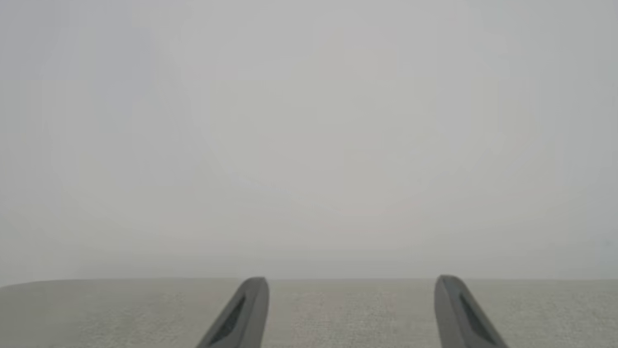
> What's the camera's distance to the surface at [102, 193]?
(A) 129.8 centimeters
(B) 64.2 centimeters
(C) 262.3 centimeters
(B)
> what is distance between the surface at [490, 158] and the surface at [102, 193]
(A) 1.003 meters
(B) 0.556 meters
(B)
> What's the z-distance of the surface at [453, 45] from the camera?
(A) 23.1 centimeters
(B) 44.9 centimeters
(B)
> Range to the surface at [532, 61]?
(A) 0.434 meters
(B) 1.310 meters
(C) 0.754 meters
(A)
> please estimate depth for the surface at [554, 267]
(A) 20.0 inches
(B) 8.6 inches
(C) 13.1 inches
(A)
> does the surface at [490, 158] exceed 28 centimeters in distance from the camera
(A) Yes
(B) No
(A)
